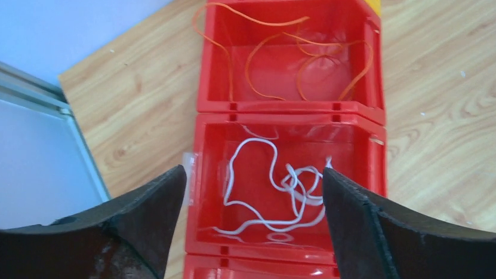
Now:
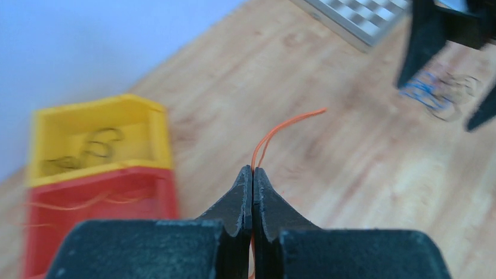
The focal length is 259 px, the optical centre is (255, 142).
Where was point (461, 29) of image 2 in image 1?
out of view
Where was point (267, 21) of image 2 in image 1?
out of view
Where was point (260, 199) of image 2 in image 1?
on the gripper
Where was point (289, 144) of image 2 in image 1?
out of view
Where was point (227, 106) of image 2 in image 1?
out of view
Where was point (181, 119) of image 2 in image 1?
out of view
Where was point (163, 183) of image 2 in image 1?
[372, 30]
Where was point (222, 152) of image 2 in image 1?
[444, 15]
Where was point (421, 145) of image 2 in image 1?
out of view
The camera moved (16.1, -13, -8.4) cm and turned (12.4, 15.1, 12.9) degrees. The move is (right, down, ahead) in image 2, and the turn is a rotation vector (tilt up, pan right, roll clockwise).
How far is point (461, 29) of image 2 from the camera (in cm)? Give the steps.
Match in image 1: out of view, so can't triangulate
Depth ≈ 27.5 cm
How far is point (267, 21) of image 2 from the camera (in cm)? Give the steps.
Match in image 1: out of view, so can't triangulate
Depth ≈ 57.9 cm
